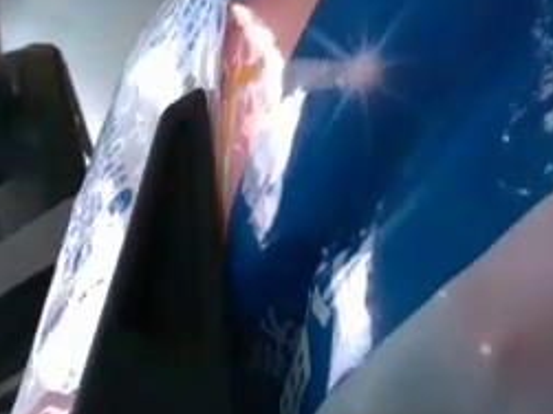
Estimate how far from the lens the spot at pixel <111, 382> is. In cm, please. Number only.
7.3

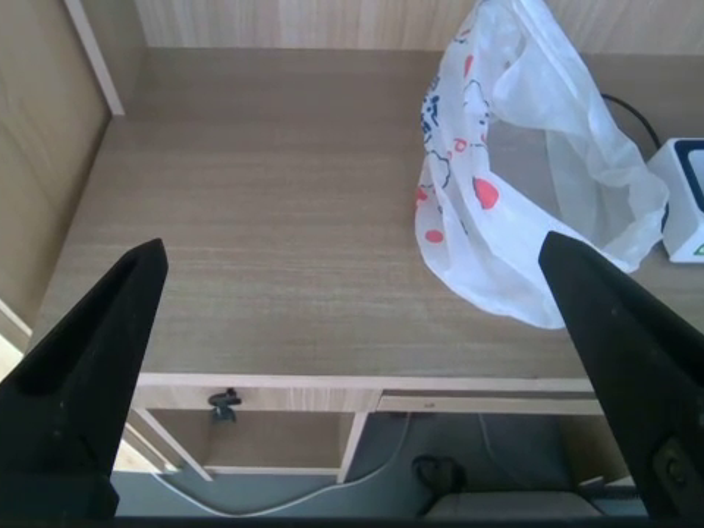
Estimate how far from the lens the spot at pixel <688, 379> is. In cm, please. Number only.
8.4

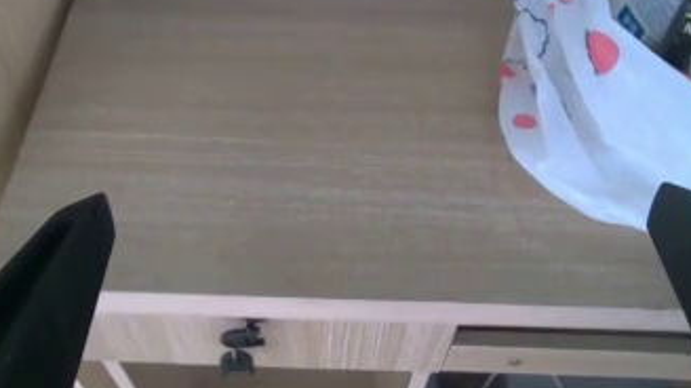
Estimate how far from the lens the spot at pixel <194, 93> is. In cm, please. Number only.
52.0

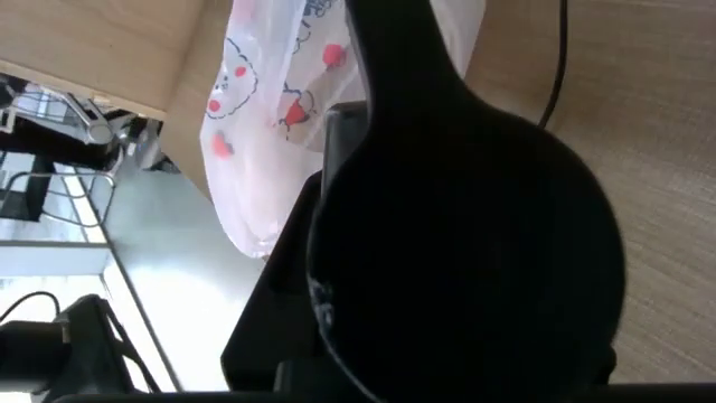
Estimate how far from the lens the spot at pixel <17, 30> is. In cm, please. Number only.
52.5

